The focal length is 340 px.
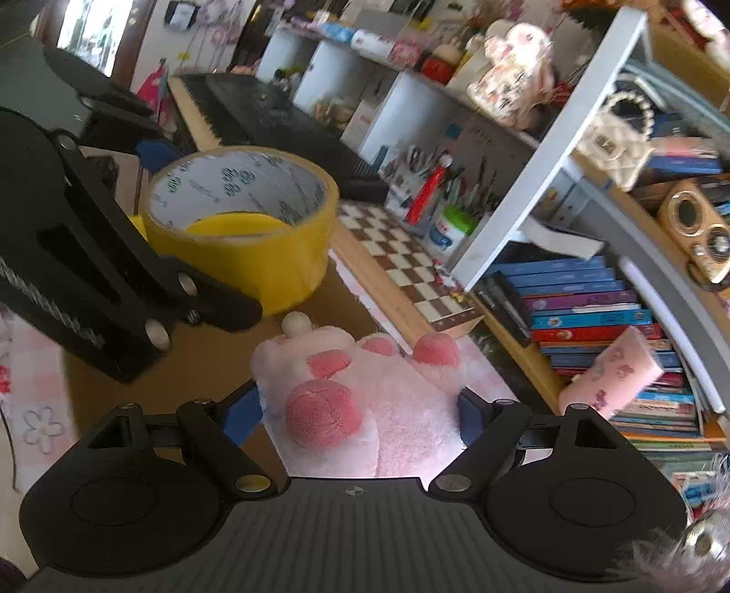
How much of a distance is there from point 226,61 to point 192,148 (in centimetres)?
194.1

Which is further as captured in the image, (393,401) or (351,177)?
(351,177)

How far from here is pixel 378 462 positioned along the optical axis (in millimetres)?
93

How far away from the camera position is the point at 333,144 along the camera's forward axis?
2.362ft

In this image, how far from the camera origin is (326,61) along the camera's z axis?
2.825 feet

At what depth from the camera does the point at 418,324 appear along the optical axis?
41.5 cm

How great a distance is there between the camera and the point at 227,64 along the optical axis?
183.8 centimetres

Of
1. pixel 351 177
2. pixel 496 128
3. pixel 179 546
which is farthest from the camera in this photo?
pixel 496 128

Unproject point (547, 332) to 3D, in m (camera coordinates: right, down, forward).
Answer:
(0.323, 0.049, 0.498)

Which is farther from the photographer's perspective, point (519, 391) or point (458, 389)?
point (519, 391)

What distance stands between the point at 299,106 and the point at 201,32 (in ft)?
5.097

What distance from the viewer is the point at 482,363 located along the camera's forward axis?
48.5 centimetres

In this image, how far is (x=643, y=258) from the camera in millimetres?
450

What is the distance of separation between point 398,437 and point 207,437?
55mm

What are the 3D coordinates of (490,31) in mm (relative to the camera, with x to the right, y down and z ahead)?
(213, -422, 370)

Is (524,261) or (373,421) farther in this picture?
(524,261)

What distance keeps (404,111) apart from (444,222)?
31.9cm

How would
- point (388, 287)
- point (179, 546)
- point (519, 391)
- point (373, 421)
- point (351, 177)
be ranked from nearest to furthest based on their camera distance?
point (179, 546), point (373, 421), point (388, 287), point (519, 391), point (351, 177)

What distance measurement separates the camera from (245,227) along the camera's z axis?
155 millimetres

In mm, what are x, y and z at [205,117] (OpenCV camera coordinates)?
(-358, -453, 684)

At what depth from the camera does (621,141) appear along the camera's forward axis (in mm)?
316

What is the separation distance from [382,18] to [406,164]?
2.019 ft

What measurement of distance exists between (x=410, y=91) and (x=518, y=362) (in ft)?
2.036
